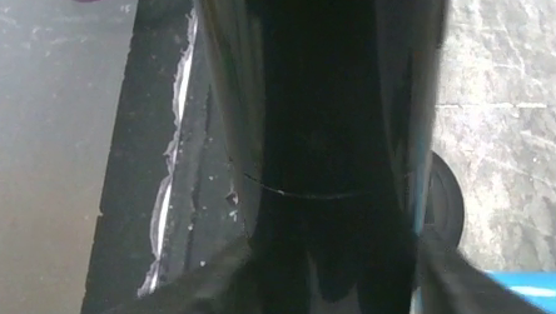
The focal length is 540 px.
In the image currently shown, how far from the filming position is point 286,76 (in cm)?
7.6

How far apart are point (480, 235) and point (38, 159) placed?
0.35m

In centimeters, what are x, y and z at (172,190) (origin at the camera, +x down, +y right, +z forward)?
(2.6, -7.7, 42.6)

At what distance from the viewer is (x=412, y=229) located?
0.10 metres

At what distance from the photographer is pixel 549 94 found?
0.38m

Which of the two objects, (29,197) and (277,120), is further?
(29,197)

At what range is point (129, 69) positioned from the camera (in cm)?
47.2

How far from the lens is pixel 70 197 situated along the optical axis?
445 millimetres

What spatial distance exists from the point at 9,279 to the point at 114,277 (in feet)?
0.27

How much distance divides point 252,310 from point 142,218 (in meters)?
0.32

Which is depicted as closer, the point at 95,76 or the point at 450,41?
the point at 450,41

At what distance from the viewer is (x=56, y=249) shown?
433mm

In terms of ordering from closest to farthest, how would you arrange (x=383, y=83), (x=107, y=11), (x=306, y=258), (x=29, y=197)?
(x=383, y=83), (x=306, y=258), (x=29, y=197), (x=107, y=11)

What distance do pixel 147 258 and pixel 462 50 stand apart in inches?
11.24

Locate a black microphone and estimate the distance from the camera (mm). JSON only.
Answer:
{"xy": [331, 121], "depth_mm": 80}

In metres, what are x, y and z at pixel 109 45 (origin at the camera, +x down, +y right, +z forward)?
(-0.094, -0.139, 0.486)

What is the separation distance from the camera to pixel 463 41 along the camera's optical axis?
1.359 ft

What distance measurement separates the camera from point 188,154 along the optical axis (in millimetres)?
434
